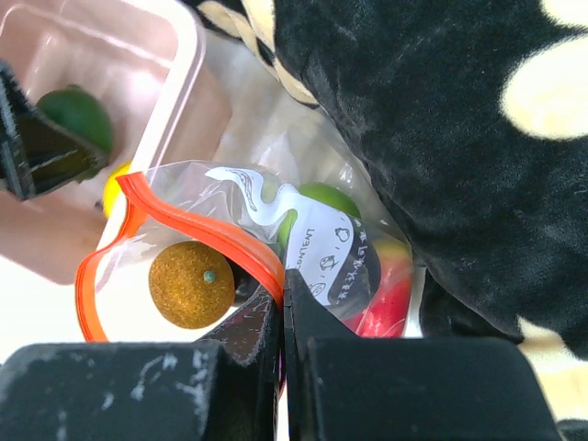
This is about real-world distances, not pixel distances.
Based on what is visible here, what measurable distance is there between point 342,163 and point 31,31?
0.359 meters

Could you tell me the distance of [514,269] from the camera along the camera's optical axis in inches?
7.29

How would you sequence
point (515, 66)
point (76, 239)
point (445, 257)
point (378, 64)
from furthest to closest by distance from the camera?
point (76, 239)
point (445, 257)
point (378, 64)
point (515, 66)

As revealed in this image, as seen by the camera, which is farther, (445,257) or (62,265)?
(62,265)

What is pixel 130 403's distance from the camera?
30 mm

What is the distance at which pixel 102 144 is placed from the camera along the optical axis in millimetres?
352

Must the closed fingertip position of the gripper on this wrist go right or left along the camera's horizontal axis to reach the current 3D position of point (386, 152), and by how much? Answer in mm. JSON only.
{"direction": "right", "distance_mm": 62}

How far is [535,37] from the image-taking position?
0.490 ft

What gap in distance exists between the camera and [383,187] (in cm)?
27.1

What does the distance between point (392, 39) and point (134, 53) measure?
12.33 inches

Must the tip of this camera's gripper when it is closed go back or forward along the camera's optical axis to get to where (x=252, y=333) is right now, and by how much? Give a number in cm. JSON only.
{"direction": "back", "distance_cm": 6.9}

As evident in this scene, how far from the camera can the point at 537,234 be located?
0.559 ft

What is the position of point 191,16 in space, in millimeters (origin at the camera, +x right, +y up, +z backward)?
(-67, 135, -232)

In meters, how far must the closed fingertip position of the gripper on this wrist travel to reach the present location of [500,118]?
0.122

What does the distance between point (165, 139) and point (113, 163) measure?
0.589 feet

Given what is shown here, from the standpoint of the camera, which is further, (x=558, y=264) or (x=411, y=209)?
(x=411, y=209)

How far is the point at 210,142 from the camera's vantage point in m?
0.348

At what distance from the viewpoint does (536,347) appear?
0.196 m

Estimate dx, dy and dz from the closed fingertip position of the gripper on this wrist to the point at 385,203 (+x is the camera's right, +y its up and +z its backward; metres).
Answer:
(0.078, 0.037, -0.145)

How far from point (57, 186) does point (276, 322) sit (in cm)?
29.2

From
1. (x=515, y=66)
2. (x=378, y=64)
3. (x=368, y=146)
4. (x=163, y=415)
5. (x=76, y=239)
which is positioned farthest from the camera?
(x=76, y=239)

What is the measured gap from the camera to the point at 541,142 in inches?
6.20

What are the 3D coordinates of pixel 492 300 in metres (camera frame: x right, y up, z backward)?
(0.115, -0.045, -0.206)

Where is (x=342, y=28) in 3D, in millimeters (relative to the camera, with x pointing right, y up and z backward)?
(28, 114, -209)

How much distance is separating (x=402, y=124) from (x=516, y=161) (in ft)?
0.204

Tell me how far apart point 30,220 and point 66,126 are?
0.329ft

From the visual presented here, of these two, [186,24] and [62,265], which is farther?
[62,265]
